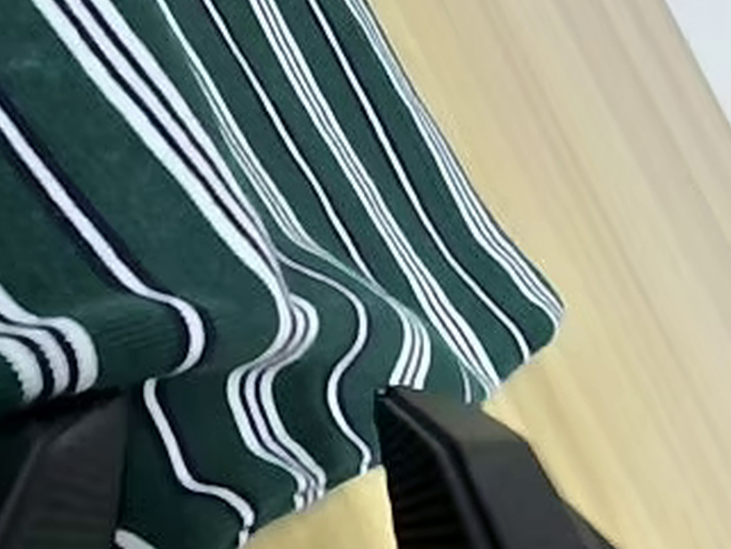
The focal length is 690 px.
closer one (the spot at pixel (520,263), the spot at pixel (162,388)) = spot at pixel (162,388)
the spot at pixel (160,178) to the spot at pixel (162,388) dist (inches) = 1.4
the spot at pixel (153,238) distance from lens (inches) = 4.2
